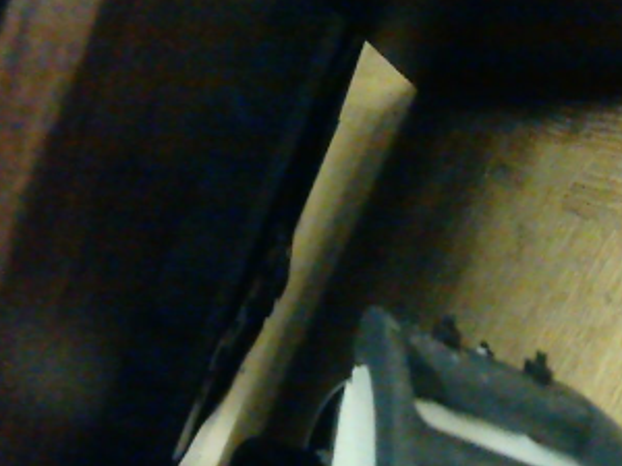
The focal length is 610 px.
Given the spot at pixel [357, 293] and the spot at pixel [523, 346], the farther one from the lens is the spot at pixel [357, 293].
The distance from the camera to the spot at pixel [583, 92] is 17 cm.
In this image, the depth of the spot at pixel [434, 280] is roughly 21 cm.
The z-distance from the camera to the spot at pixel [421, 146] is 28 cm.
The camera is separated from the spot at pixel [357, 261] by 29 cm.
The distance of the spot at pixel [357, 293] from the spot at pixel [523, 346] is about 13 cm.
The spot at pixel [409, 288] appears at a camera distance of 22 cm.
